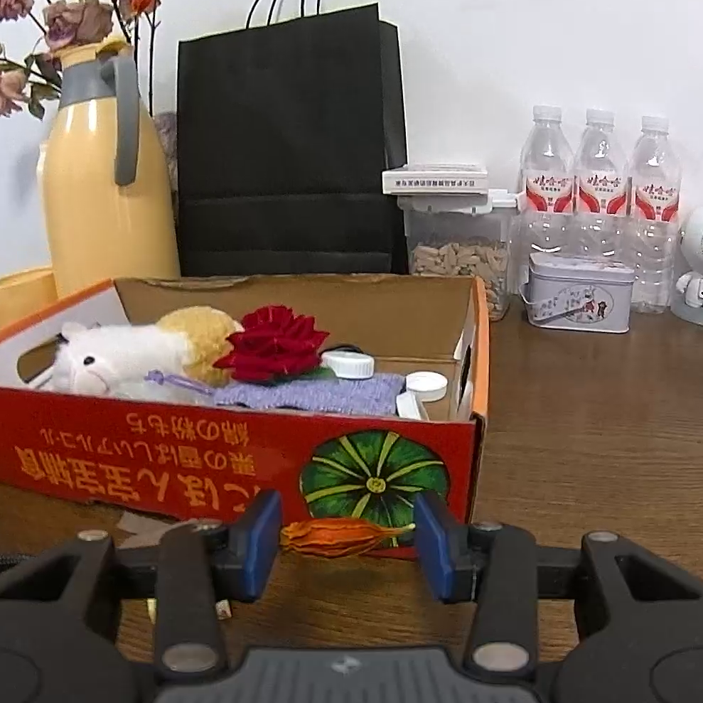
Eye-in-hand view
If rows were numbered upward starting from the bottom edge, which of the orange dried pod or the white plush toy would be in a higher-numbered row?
The white plush toy.

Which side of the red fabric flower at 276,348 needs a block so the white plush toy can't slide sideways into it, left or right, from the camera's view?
Left.

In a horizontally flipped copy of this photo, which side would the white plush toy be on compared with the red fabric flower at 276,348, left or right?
Right.

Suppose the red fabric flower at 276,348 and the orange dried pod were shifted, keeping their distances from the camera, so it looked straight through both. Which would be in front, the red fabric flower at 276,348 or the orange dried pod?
The orange dried pod.

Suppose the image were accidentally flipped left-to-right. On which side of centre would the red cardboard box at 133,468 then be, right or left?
Right.

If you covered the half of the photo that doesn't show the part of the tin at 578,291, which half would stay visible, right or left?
Right.

